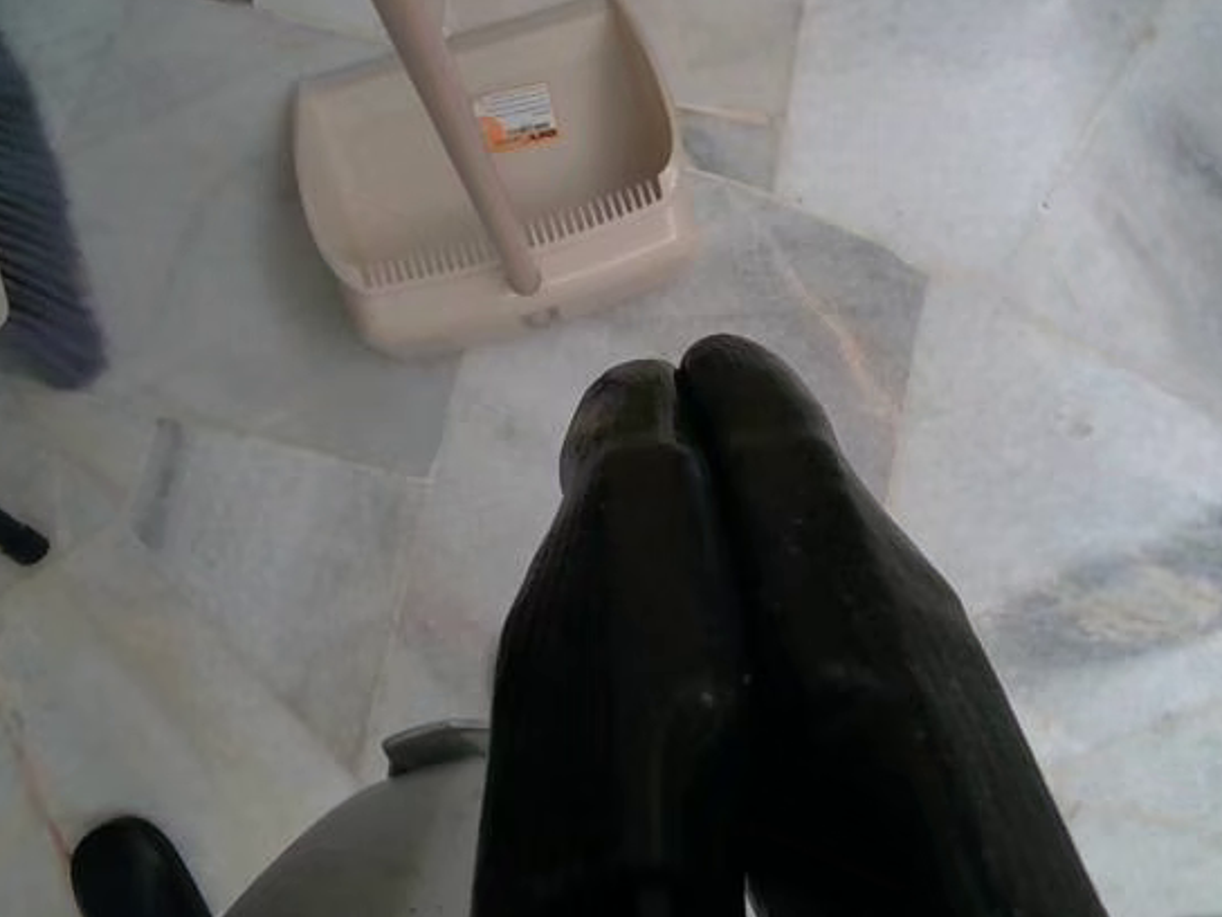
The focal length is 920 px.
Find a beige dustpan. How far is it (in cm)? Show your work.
Pixel: (540, 126)
Endpoints: (294, 141), (660, 80)
Apparent size = √((660 − 294)² + (141 − 80)²) = 371 px
Actual size ≈ 25.7 cm
Depth = focal length × actual size / apparent size = 920 × 25.7 / 371 = 63.7 cm
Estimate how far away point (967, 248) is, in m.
0.674
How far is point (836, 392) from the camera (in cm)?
66.1
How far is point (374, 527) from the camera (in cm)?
65.0
